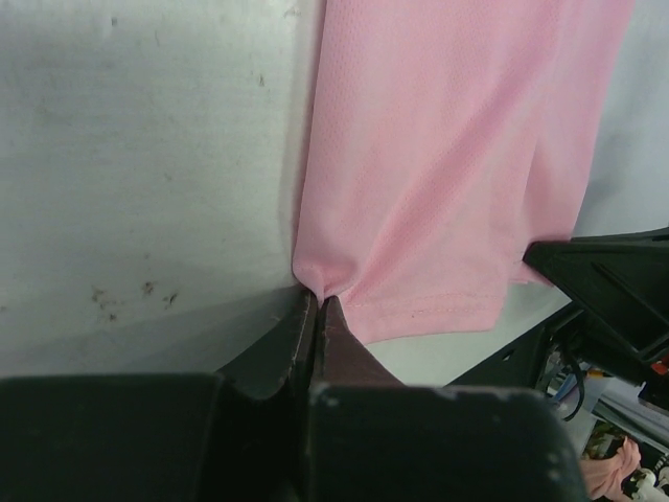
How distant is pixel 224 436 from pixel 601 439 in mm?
1263

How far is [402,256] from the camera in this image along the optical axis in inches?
6.57

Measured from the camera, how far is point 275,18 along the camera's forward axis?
10.6 cm

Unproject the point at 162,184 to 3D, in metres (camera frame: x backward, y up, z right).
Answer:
(-0.103, 0.018, -0.043)

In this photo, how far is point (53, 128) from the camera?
8.5 centimetres

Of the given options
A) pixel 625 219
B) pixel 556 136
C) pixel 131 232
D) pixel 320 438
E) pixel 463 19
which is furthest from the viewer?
pixel 625 219

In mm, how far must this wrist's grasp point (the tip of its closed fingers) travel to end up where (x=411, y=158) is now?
64

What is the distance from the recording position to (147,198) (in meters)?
0.10

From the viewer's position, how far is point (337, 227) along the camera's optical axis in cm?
13.9

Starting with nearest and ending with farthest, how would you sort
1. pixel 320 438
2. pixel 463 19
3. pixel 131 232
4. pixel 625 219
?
1. pixel 320 438
2. pixel 131 232
3. pixel 463 19
4. pixel 625 219

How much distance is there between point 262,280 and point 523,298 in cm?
22.6

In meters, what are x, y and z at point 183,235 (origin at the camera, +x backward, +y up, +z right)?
(-0.111, 0.005, -0.040)

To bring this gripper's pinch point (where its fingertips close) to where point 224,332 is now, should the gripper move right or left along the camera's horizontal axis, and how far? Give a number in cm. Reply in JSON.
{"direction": "left", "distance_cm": 3.0}

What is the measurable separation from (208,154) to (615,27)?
237 millimetres

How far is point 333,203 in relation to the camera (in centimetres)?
13.5

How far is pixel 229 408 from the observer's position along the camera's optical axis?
0.04 meters

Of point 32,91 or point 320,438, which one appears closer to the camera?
point 320,438

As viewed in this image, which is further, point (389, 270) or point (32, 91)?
point (389, 270)

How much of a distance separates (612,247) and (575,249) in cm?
1.8

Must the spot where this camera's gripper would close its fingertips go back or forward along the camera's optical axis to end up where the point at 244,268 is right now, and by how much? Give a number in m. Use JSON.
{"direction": "back", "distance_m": 0.021}

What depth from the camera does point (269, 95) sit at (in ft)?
0.37

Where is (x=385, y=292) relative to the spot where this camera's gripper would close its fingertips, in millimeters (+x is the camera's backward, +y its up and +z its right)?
(-22, 2, 27)

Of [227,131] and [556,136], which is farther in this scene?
[556,136]

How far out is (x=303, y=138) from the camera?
12.5 cm

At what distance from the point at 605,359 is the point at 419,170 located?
1.149 feet

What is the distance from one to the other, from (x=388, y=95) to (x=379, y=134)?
0.50 inches

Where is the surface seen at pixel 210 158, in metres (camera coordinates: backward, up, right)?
(-0.109, 0.026, -0.032)
